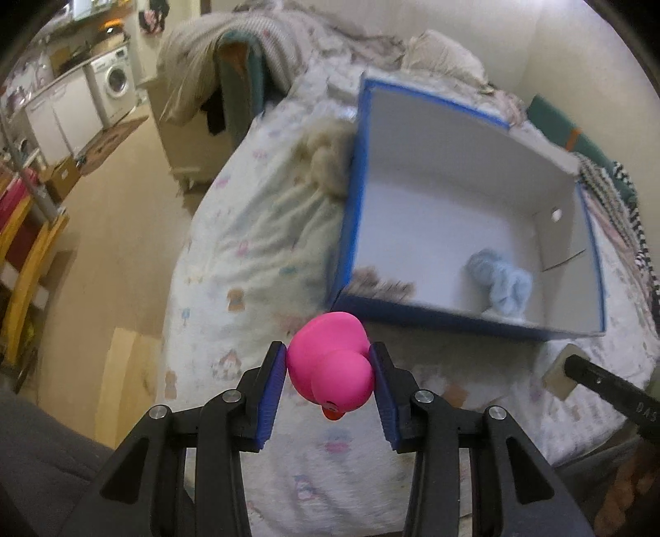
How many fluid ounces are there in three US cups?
Three US cups make 24 US fluid ounces.

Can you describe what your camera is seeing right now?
My gripper is holding a pink rubber duck above a bed with a patterned cover, where an open white box with blue edges has a light blue cloth item inside, and a washing machine stands in the background.

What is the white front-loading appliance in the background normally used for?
Washing clothes

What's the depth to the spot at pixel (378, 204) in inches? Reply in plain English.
The z-distance from the camera to the spot at pixel (378, 204) is 12.3 inches.

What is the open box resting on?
It is resting on a bed covered with a light, patterned sheet.

